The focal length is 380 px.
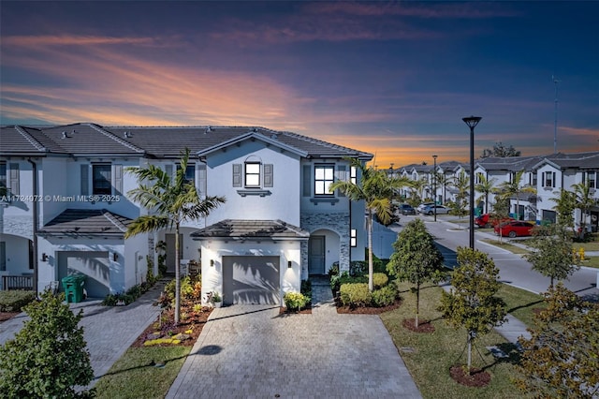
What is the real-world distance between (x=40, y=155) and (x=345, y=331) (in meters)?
15.5

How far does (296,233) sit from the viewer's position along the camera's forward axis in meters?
16.7

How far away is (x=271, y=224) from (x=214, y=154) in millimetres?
4459

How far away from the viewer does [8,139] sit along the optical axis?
18500 mm

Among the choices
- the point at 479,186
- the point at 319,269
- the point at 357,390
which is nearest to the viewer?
the point at 357,390

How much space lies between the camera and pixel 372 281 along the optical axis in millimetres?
17406

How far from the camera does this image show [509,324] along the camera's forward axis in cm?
1450

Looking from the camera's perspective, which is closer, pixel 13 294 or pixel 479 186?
pixel 13 294

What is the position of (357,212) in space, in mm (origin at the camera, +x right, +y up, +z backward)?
(3266, -705, -21125)

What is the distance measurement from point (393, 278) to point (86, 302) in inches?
604

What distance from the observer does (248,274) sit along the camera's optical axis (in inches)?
675

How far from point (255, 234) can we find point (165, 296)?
4.75 metres

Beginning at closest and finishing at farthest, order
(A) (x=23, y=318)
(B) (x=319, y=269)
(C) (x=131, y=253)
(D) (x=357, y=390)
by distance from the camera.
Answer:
(D) (x=357, y=390), (A) (x=23, y=318), (C) (x=131, y=253), (B) (x=319, y=269)

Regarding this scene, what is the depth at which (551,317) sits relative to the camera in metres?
7.61

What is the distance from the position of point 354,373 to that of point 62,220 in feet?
50.0

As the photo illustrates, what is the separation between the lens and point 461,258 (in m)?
10.9

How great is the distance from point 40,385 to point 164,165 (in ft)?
49.6

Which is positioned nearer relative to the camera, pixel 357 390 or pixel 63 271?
pixel 357 390

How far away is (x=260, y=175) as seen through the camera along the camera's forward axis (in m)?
18.5

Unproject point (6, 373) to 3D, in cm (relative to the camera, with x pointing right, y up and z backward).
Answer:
(-506, -299, -652)

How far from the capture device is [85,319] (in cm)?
1529

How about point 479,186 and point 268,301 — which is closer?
point 268,301

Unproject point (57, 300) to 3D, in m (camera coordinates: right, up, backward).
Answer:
(-4.75, -1.98, -7.43)
